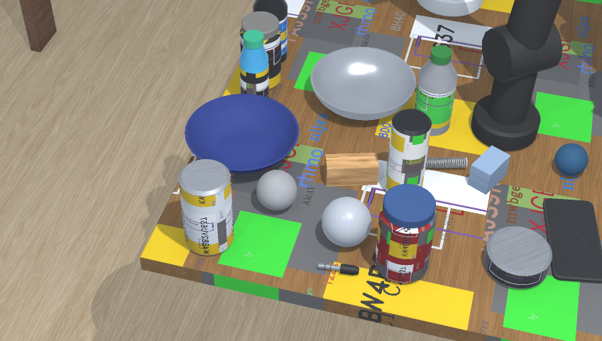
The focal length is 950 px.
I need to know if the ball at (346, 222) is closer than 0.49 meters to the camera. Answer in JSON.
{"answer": false}

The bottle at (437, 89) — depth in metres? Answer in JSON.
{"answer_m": 1.37}

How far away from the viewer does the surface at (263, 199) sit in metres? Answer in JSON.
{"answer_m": 1.29}

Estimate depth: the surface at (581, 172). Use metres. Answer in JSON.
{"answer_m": 1.36}

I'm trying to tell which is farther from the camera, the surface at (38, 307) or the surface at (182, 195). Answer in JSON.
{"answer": "surface at (38, 307)"}

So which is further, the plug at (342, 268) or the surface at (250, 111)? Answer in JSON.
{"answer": "surface at (250, 111)"}

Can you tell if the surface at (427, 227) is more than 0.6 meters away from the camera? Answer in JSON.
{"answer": true}

